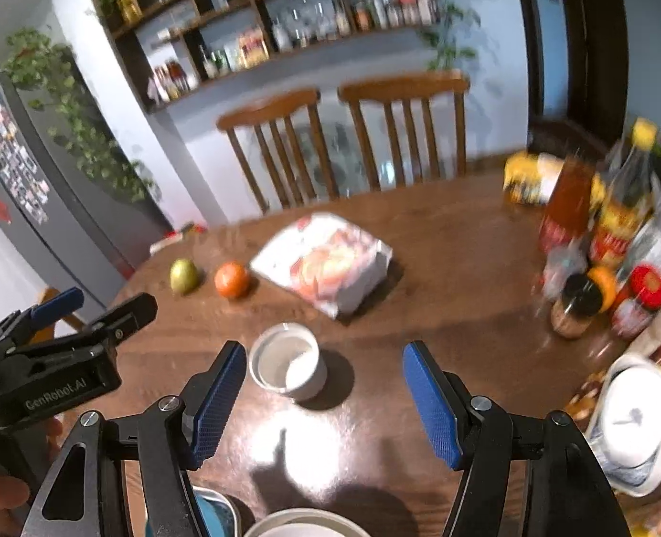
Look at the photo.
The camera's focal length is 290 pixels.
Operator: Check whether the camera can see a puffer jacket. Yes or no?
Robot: No
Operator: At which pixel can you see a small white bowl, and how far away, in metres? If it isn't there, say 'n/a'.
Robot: (x=288, y=363), 0.359 metres
